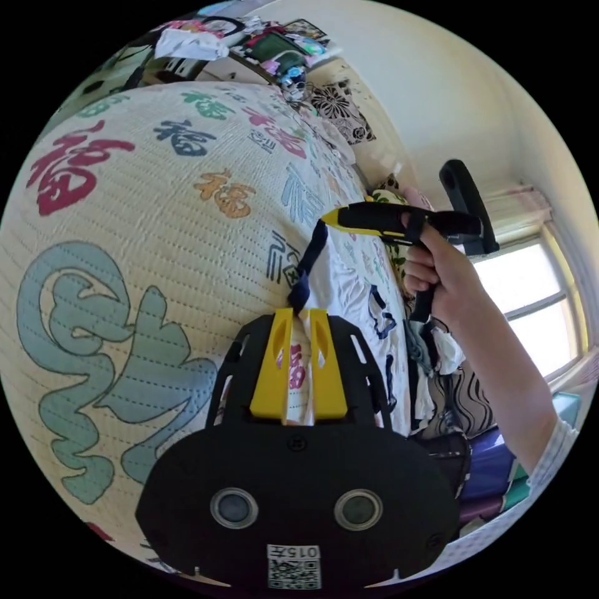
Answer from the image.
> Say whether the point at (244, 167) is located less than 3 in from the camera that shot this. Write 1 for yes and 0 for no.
0
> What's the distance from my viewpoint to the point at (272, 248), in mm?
167 mm
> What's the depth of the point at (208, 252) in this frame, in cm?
11.3 cm
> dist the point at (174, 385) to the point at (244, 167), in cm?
22.3 cm
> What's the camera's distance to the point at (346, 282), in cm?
28.2 cm
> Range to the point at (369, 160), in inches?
46.3 in
